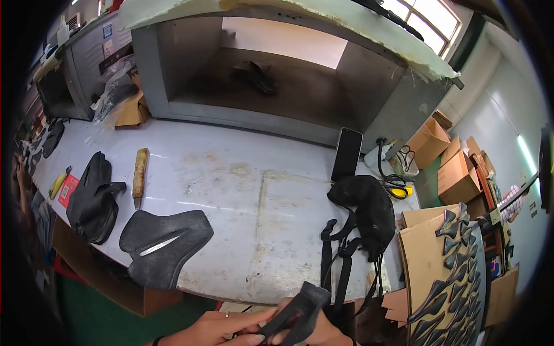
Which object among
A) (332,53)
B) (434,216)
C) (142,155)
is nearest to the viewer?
(142,155)

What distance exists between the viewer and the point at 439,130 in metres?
1.874

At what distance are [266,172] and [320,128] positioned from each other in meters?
0.209

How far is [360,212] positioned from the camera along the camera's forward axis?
0.402 m

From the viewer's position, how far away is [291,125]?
1.672 ft

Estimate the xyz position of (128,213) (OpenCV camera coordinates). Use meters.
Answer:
(-0.384, 0.111, 0.310)

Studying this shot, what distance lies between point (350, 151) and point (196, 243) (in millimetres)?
470

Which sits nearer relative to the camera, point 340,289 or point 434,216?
point 340,289

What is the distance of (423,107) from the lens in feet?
1.235

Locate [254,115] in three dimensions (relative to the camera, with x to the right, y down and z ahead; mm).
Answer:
(-80, -153, 490)

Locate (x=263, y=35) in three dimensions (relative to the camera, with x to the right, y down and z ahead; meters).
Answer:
(-0.091, -0.637, 0.671)

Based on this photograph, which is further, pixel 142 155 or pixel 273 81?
pixel 273 81

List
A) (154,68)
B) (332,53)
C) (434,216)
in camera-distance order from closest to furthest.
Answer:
(154,68), (434,216), (332,53)

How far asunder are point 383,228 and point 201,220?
1.414ft

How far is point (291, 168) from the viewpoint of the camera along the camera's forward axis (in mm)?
498

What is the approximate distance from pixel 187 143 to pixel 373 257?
0.593 meters

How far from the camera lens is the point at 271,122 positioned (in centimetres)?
50.3

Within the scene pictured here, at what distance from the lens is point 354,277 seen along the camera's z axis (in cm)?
35.4

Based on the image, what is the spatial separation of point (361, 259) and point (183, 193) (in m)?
0.478

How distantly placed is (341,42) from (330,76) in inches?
8.33

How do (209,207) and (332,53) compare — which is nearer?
(209,207)

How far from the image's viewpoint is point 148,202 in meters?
0.348

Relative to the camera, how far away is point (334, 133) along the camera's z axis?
0.524 metres
